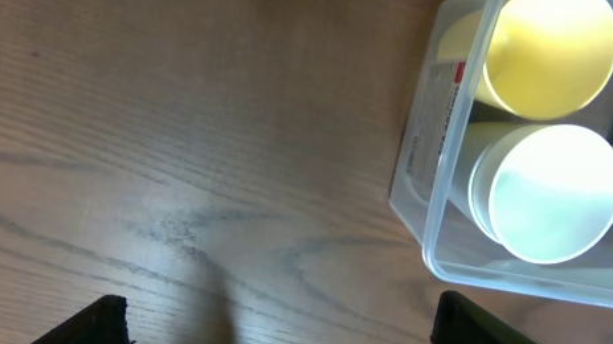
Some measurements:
Is the yellow cup at [552, 56] on the left or right of the gripper as seen in the photo?
a: left
b: right
b

Horizontally speaking, is the container at [485, 257] right of the tool tip?
a: Yes
b: No
a

To aim straight at the yellow cup at [552, 56], how far up or down in the gripper's frame should the gripper travel?
0.014 meters up

How much more must the gripper move forward for its fingers to be level with the yellow cup at [552, 56]?
a: 0.382 meters
b: 0.202 meters
b

